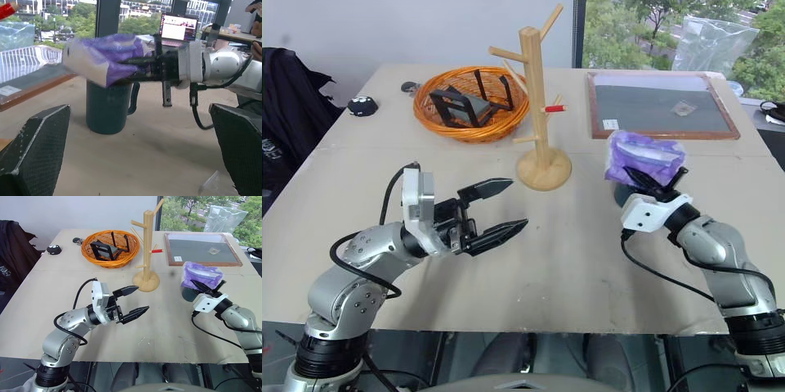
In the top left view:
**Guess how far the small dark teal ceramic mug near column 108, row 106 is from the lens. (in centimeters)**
The small dark teal ceramic mug near column 108, row 106 sits about 32.3 centimeters away.

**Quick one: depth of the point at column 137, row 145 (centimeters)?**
32.5 centimeters from the camera.

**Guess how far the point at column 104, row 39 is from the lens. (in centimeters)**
30.0 centimeters from the camera.

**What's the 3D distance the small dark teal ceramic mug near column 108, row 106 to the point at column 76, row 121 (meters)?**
Just about 0.084 meters.

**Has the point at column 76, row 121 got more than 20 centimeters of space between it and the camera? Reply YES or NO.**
YES

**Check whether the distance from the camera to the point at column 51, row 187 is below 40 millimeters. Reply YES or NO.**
NO

